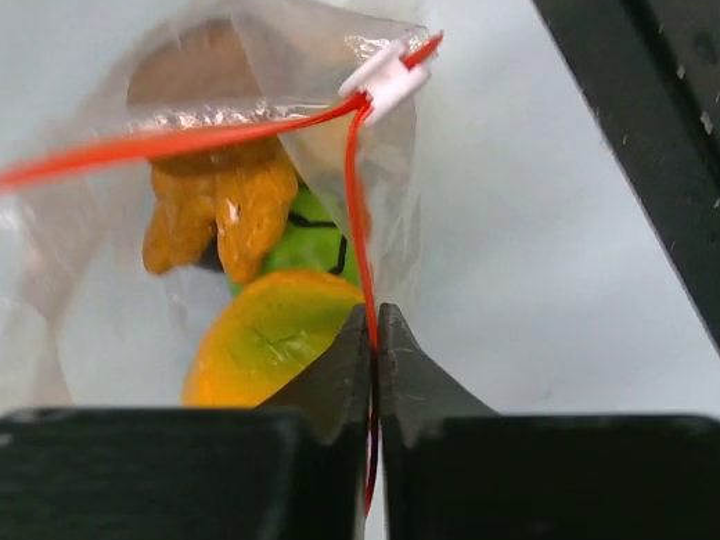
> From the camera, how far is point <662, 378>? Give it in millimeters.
295 mm.
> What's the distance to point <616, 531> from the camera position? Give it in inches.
1.2 in.
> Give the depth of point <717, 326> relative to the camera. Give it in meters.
0.279 m.
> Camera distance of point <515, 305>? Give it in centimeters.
31.1 cm.
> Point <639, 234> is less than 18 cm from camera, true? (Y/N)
N.
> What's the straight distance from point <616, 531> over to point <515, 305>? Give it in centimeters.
29.0 cm.
